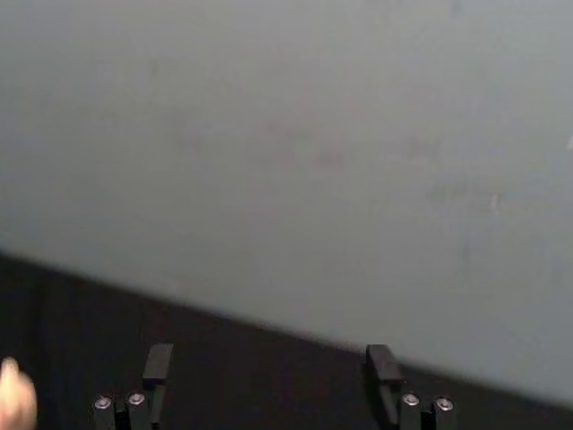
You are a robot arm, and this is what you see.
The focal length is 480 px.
the surface at 393,1 camera distance (centimeters): 32
straight-line distance the surface at 393,1 to the surface at 49,370 (centimeters): 37
the surface at 49,370 distance from viewpoint (centimeters): 35
distance to the surface at 237,248 minus distance to the surface at 544,242 (centimeters): 7
the surface at 488,234 depth value (centimeters): 36
point-to-point distance the surface at 526,407–the surface at 302,271 (centimeters): 20
estimated 3D distance, the surface at 544,242 to the surface at 488,234 (centimeters): 4
viewer distance to the surface at 302,271 (centimeters): 42
